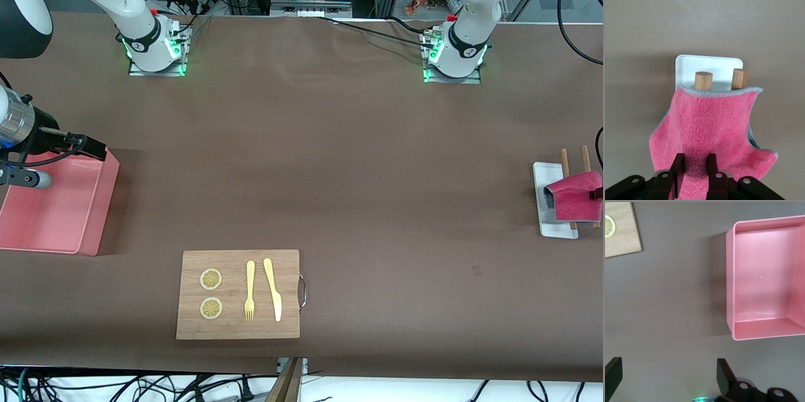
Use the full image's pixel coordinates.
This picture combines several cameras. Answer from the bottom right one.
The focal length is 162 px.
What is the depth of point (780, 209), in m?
0.461
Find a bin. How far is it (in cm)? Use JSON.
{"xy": [763, 284], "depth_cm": 52.7}
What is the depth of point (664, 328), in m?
0.570
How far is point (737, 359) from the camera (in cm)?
61.2
